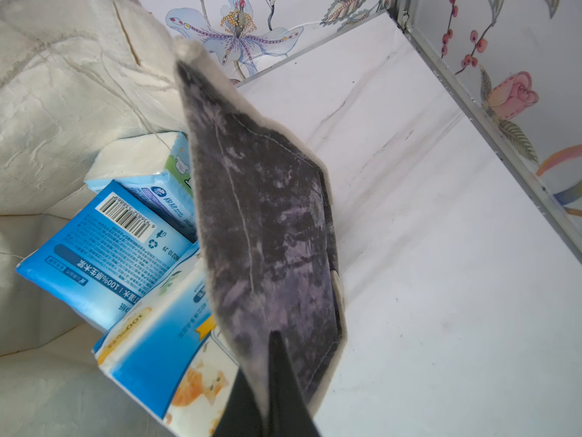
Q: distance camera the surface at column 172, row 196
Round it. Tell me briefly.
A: About 8 in.
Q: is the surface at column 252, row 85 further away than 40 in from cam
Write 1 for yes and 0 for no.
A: 0
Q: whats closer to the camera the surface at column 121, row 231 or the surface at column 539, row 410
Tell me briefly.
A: the surface at column 121, row 231
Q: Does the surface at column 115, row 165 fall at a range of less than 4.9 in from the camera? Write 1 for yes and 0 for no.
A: 0
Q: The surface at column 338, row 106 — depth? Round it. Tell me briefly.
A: Close to 16 in.
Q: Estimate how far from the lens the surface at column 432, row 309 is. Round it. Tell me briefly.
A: The surface at column 432, row 309 sits about 12 in away.
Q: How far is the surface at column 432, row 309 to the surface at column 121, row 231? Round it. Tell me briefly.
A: Just about 13 in.
